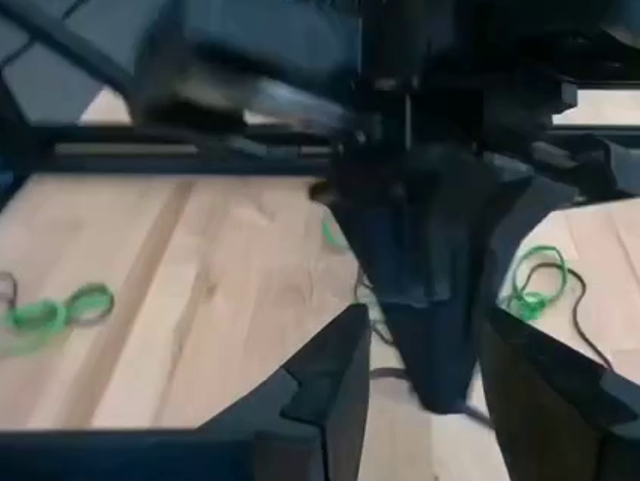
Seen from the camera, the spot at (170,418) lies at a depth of 35 centimeters.
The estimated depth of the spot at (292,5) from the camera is 10 centimeters.
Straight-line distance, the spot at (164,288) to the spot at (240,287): 6 centimeters.
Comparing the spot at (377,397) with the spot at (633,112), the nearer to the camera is the spot at (377,397).
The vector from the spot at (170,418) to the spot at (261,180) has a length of 26 centimeters.
